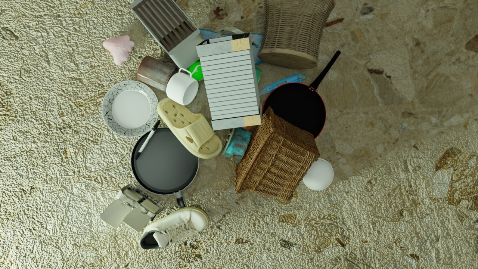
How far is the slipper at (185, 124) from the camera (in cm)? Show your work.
Edge pixels: (165, 97), (215, 157)
Physical span parallel to the image plane ~ 24.9 cm
Span in the image = sqrt((215 - 165)**2 + (157 - 97)**2) = 78 px
Focal length ~ 340 px
Depth = focal length * physical span / span in the image = 340 * 24.9 / 78 = 108.5 cm
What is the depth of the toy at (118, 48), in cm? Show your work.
Edge pixels: (105, 40), (122, 65)
Physical span parallel to the image plane ~ 10.0 cm
Span in the image = sqrt((122 - 105)**2 + (65 - 40)**2) = 30 px
Depth = focal length * physical span / span in the image = 340 * 10.0 / 30 = 113.3 cm
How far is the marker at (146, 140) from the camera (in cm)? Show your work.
Edge pixels: (160, 120), (134, 159)
Physical span parallel to the image plane ~ 15.2 cm
Span in the image = sqrt((160 - 134)**2 + (159 - 120)**2) = 47 px
Depth = focal length * physical span / span in the image = 340 * 15.2 / 47 = 110.0 cm
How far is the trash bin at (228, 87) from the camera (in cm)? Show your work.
Edge pixels: (223, 36), (235, 127)
Physical span parallel to the image plane ~ 27.3 cm
Span in the image = sqrt((235 - 223)**2 + (127 - 36)**2) = 92 px
Depth = focal length * physical span / span in the image = 340 * 27.3 / 92 = 100.9 cm
